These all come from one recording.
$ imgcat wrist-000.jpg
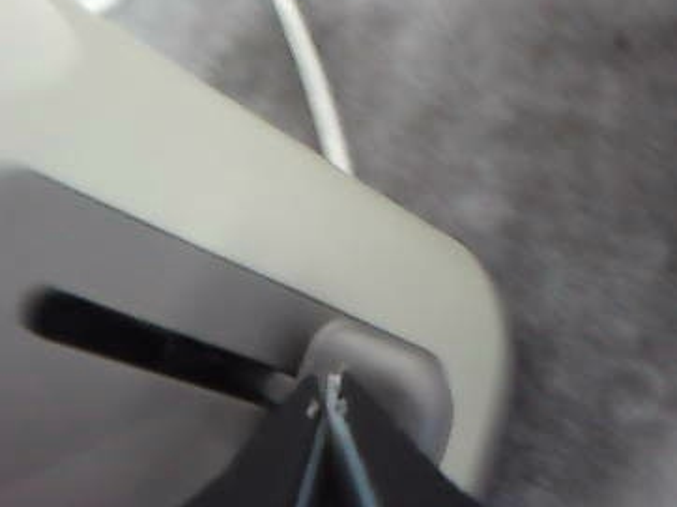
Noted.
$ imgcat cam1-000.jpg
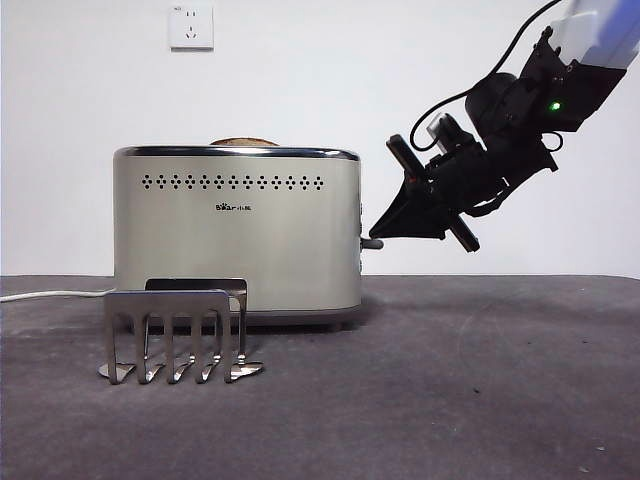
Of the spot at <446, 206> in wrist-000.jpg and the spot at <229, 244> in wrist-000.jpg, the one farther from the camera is the spot at <446, 206> in wrist-000.jpg.
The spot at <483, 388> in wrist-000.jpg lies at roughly 7.9in from the camera.
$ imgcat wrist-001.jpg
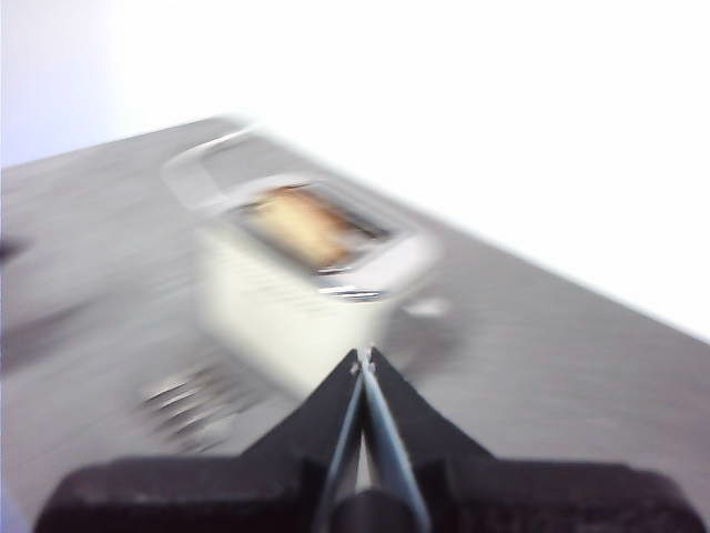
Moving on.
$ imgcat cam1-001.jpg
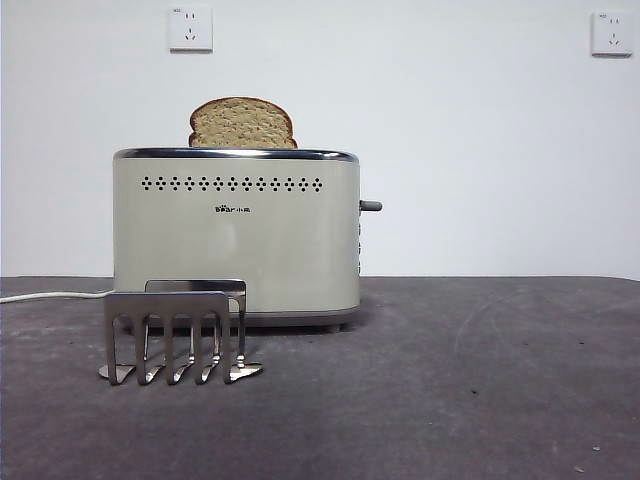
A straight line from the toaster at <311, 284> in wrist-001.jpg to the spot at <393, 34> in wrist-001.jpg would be 22.9in long.
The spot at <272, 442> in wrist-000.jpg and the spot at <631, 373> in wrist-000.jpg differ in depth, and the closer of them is the spot at <272, 442> in wrist-000.jpg.
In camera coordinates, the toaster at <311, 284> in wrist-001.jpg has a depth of 19.1in.
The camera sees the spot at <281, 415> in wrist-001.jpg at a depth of 21.9in.
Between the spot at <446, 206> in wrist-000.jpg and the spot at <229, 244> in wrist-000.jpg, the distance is 4.7in.
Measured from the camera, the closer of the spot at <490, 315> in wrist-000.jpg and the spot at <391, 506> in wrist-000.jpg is the spot at <391, 506> in wrist-000.jpg.
